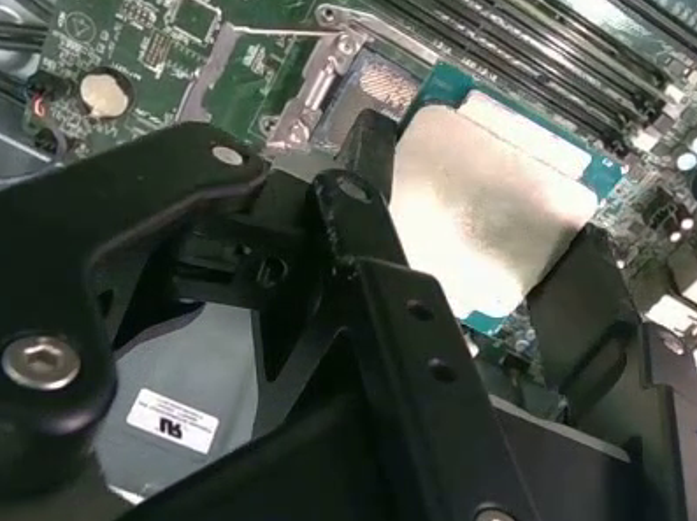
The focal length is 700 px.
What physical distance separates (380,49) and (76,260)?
8.86 inches

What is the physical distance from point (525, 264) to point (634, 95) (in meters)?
0.163

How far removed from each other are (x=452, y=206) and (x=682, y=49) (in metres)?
0.176

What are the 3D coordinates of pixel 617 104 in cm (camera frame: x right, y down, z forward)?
(11.2, -6.5, 27.7)

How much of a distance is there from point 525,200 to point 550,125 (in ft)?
0.052

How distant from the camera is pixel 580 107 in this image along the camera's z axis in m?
0.282

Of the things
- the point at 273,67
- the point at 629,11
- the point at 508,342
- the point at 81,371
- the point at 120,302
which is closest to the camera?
the point at 81,371

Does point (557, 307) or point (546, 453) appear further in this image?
point (557, 307)

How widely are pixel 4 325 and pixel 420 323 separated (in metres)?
0.043

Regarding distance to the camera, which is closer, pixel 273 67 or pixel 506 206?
pixel 506 206

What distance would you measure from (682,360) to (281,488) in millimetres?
76

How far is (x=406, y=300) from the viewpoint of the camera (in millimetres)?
86

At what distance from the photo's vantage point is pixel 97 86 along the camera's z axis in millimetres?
304

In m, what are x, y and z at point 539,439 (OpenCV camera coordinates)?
(0.024, 0.023, 0.087)

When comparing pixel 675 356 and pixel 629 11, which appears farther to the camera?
pixel 629 11

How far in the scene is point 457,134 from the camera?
13.3 cm

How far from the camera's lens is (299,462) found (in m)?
0.070

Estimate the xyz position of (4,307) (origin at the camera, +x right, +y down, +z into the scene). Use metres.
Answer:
(-0.031, 0.004, 0.067)

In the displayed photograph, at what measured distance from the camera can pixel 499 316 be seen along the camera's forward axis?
0.156 metres

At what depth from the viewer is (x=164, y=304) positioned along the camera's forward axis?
103 millimetres

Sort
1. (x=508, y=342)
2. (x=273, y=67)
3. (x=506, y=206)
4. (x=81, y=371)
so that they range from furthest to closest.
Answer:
(x=508, y=342) → (x=273, y=67) → (x=506, y=206) → (x=81, y=371)

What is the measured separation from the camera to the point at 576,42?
0.267m

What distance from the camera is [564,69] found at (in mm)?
274
